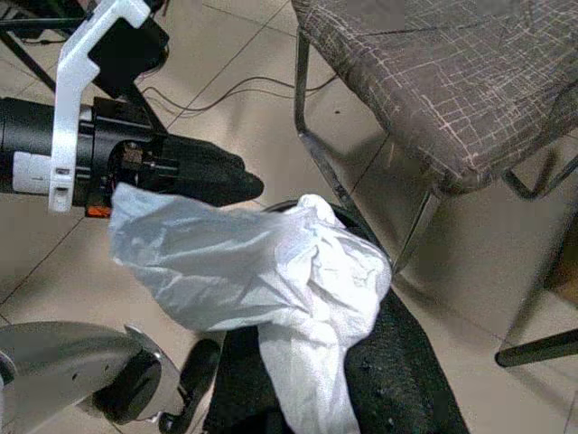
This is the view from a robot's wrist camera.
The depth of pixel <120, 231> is 8 cm.
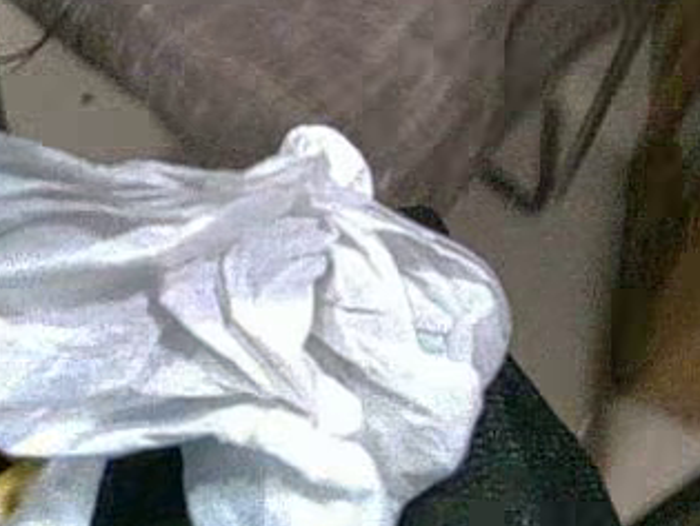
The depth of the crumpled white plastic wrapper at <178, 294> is 7 cm.
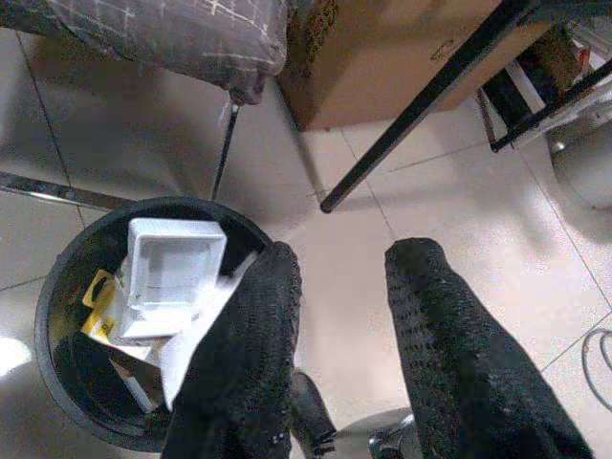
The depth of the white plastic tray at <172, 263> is 45 cm.
